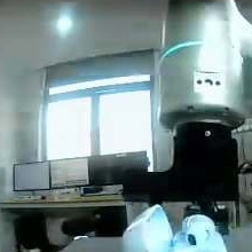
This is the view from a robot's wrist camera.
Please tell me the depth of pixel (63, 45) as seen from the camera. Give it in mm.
Somewhere near 2842 millimeters.
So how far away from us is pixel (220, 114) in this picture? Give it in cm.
Approximately 21.7 centimeters.
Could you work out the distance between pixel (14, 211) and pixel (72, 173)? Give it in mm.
~995 millimeters
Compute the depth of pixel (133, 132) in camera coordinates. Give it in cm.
Maybe 301.9 centimeters.
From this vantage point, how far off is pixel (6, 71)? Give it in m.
About 2.922 meters from the camera.
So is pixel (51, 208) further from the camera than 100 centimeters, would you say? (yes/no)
yes
